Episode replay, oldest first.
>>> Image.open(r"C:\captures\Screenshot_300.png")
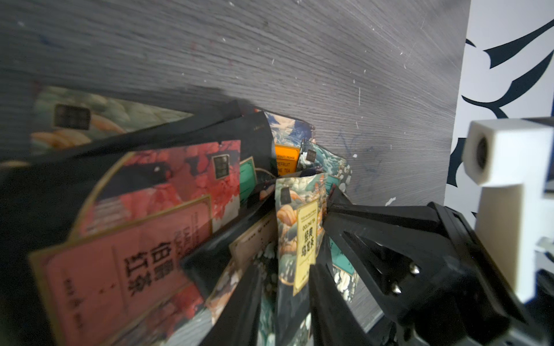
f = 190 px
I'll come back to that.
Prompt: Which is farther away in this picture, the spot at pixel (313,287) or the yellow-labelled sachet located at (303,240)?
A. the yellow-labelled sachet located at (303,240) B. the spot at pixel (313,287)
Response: A.

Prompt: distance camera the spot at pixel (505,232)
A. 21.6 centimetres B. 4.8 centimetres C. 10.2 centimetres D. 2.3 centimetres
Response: C.

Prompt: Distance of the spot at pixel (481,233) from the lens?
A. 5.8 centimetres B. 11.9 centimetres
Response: B.

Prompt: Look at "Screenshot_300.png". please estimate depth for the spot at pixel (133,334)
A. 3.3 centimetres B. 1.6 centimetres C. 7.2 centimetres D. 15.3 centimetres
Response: C.

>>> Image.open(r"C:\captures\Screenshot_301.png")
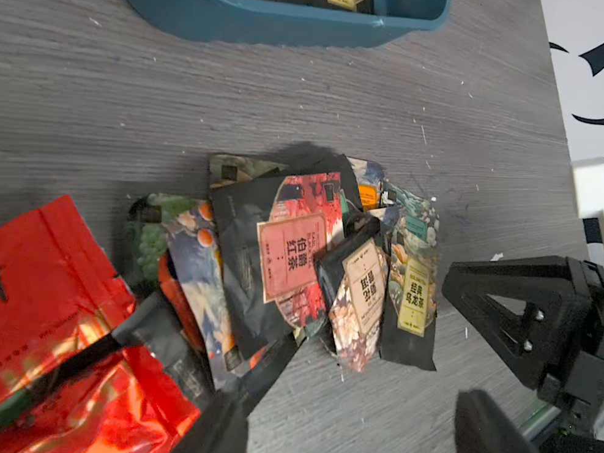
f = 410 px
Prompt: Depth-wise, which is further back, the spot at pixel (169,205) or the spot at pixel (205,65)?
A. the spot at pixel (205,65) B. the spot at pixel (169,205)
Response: A.

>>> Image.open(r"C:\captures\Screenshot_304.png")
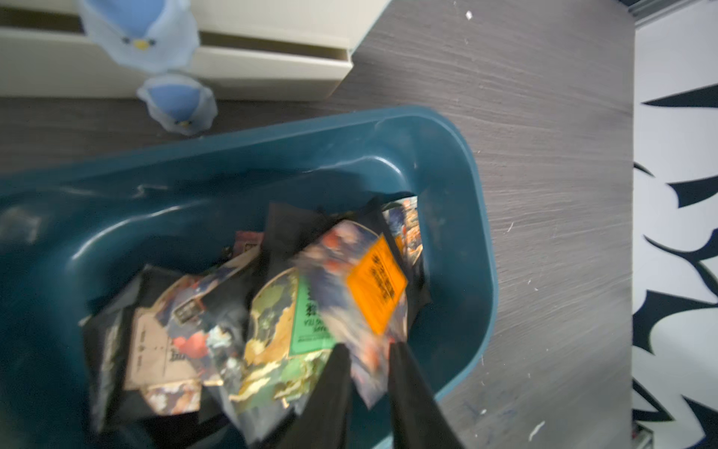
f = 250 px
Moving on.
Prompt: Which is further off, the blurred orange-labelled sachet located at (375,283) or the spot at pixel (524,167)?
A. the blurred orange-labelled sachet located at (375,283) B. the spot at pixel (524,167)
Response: B.

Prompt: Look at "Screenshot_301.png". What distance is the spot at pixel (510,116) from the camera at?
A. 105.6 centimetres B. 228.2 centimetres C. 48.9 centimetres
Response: C.

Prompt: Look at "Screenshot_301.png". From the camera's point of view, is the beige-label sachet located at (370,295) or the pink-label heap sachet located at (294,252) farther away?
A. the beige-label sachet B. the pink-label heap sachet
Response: A.

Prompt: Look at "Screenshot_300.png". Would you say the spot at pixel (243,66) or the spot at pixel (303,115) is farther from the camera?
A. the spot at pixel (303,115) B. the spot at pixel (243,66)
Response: A.

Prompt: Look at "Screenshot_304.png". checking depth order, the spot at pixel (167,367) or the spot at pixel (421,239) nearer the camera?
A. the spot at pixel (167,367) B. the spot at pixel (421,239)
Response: A.

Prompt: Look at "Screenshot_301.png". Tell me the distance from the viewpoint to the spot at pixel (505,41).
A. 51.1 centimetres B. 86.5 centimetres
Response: A.

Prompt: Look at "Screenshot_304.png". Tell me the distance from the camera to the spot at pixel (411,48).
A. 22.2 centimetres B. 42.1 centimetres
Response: A.

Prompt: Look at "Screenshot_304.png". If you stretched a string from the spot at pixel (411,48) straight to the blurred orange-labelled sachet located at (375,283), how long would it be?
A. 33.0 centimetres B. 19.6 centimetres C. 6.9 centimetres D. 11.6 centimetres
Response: B.

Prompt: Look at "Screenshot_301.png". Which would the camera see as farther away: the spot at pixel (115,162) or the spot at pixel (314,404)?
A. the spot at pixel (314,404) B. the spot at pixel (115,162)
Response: A.

